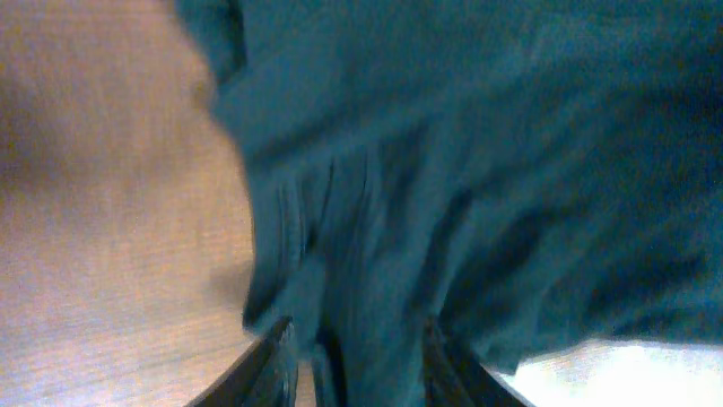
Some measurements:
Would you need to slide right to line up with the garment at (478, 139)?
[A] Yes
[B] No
A
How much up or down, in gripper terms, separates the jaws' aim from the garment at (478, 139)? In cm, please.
Up by 1.6 centimeters.
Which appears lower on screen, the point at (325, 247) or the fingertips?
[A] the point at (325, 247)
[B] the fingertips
B
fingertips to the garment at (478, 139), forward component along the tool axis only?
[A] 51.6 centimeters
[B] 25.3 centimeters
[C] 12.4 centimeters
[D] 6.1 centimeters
C
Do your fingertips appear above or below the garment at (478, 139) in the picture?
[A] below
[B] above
A
